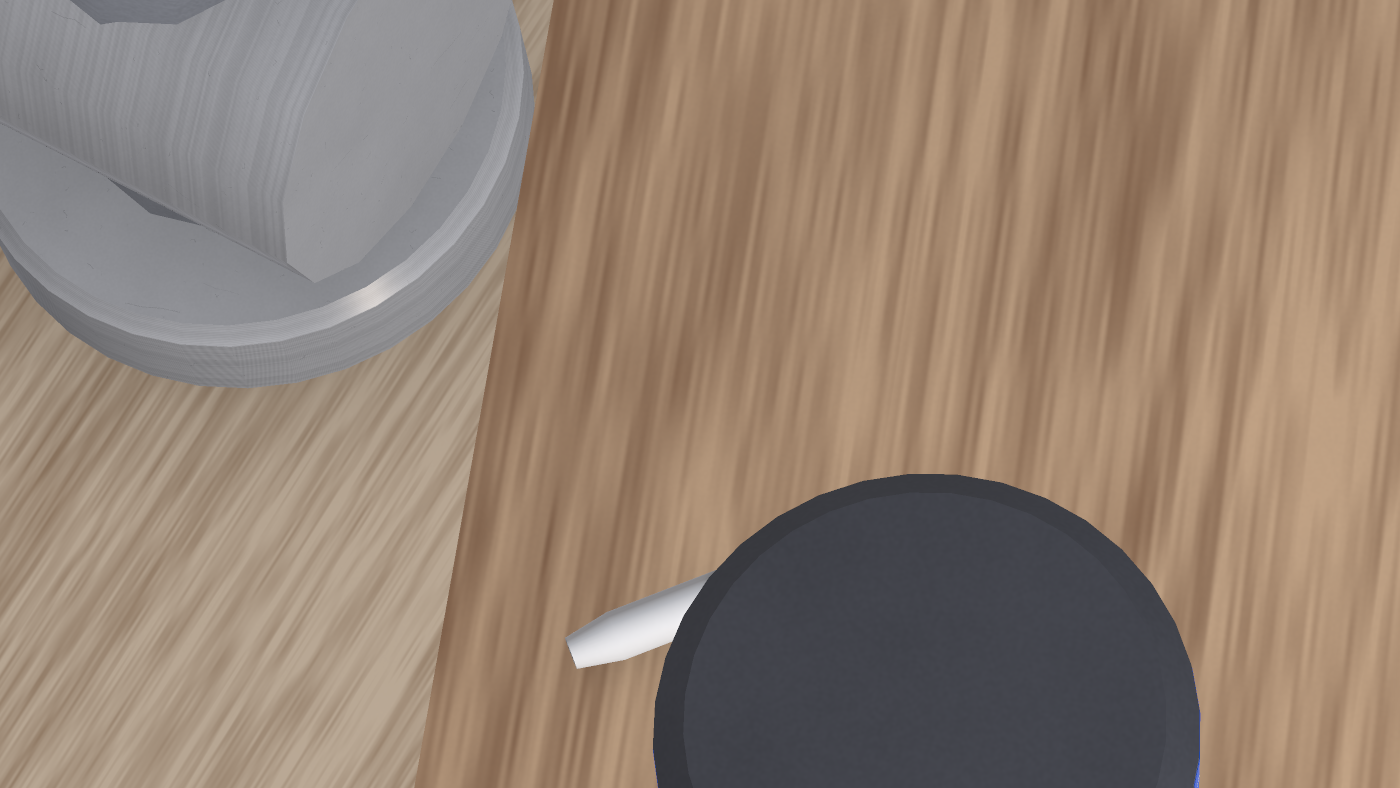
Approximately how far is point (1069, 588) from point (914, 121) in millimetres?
173

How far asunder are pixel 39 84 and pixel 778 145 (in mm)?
455

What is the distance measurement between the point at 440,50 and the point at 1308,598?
522 millimetres

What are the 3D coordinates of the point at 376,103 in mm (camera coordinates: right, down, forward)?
(-76, -68, 1215)

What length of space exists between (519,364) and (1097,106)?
3.77 inches

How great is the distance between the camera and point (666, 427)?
770 mm

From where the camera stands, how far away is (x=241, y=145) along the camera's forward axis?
118.8 cm

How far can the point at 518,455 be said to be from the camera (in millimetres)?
770

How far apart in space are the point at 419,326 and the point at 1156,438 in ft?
1.811

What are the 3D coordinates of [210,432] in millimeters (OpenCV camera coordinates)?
(-122, 10, 1296)

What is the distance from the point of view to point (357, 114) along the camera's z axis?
1207mm

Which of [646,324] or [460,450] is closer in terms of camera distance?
[646,324]

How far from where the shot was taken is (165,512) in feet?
4.229

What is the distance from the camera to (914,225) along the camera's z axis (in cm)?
77.9

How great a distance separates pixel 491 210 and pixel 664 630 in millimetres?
545

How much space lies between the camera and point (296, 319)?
1.269 m

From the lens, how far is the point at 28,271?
1283 mm

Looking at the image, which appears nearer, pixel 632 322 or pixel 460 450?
pixel 632 322

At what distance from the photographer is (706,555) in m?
0.761

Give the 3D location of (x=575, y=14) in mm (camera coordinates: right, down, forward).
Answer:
(-19, -58, 796)
